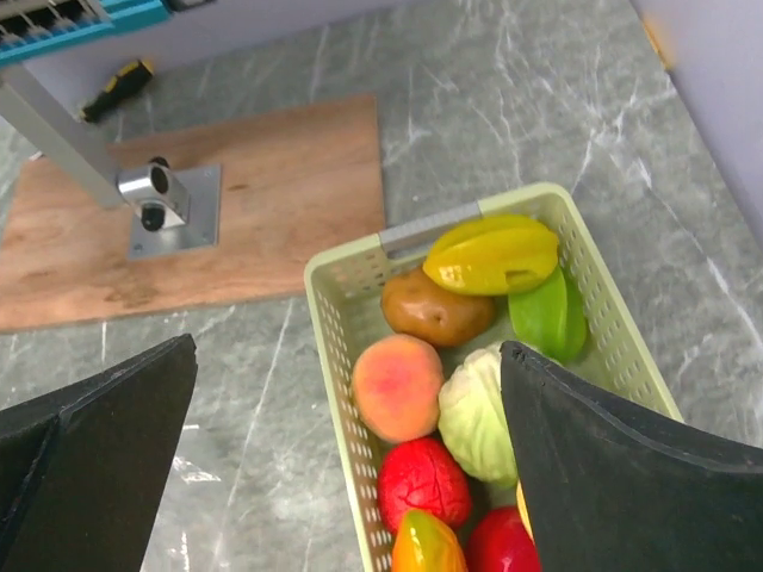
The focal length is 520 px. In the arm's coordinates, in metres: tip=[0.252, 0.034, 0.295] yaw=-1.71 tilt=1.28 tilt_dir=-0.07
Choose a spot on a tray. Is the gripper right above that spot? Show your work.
Tray: pixel (348, 271)
Spot straight below the gripper: (435, 441)
Gap right in the picture ~ -0.061 m
Gap up in the picture ~ 0.134 m
Picture right, in the arm's axes = (cos(yaw), sin(yaw)) = (cos(-1.71), sin(-1.71)) = (-0.139, -0.990)
Picture up, in the arm's axes = (-sin(yaw), cos(yaw)) = (0.990, -0.139)
Move = gap right * picture right + gap up * picture up = -0.061 * (-0.139, -0.990) + 0.134 * (0.990, -0.139) = (0.141, 0.042) m
Goal = tip + move = (0.252, 0.034) + (0.141, 0.042) = (0.393, 0.076) m
Length of the move = sqrt(0.141**2 + 0.042**2) = 0.147 m
Lined up (within 0.02 m)? 0.147 >= 0.02, so no
